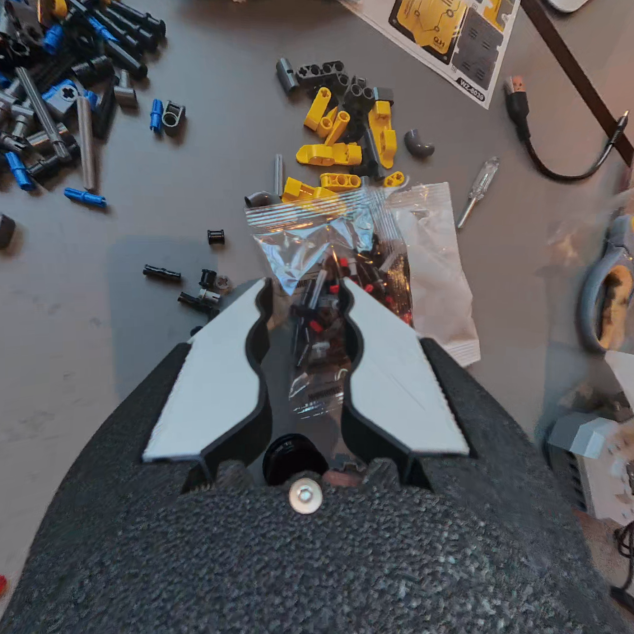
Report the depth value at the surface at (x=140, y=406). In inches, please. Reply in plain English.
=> Looks like 2.8 inches.
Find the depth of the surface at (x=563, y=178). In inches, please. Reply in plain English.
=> Depth: 9.1 inches.
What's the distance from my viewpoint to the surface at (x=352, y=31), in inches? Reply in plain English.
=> Depth: 7.1 inches.
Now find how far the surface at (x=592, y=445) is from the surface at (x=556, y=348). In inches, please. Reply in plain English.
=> Roughly 2.7 inches in a straight line.
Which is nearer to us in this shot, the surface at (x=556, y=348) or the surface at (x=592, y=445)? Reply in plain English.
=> Should be the surface at (x=592, y=445).
